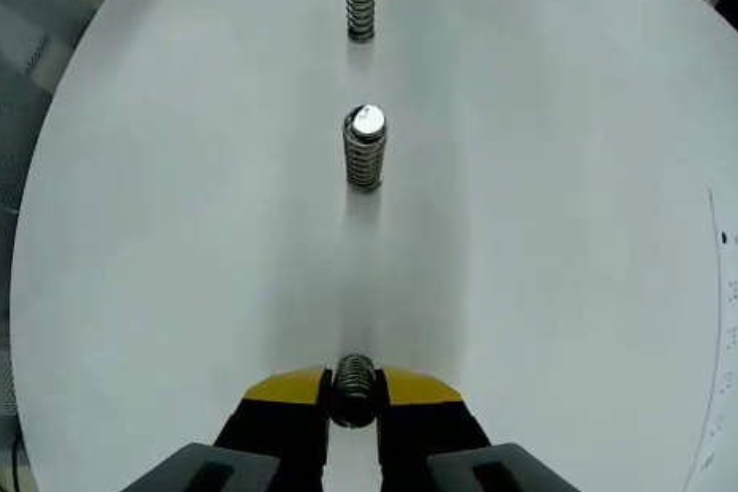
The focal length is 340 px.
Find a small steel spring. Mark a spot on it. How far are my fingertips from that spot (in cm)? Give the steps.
Where the fingertips would meet: pixel (355, 378), depth ≈ 12.5 cm
Small steel spring: pixel (367, 130), depth ≈ 10.7 cm
Ahead = object depth − fingertip depth = 10.7 − 12.5 = -1.8 cm
Right of the fingertips ≈ 0.3 cm
Down from the fingertips ≈ -9.2 cm
Distance = √(ahead² + right² + down²) = √((-1.8)² + 0.3² + (-9.2)²) = 9.4 cm
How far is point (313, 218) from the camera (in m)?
0.159
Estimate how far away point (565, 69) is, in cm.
17.8
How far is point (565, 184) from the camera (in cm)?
15.9
